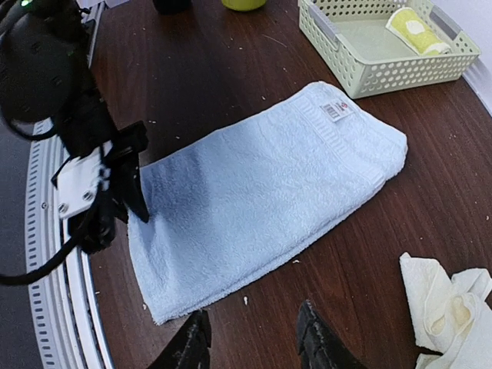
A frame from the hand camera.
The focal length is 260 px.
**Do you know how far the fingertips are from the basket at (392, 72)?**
13.7 inches

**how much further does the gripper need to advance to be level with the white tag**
10.8 inches

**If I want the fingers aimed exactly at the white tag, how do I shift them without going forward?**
right: 4.4 inches; up: 1.8 inches

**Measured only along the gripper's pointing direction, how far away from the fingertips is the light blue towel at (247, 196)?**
8.2 inches

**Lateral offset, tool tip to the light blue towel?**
left: 0.2 inches

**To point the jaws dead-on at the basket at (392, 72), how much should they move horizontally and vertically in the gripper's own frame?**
right: 7.6 inches; up: 4.2 inches

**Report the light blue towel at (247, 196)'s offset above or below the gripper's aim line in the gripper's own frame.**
down: 1.9 inches

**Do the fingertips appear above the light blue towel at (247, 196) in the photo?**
no

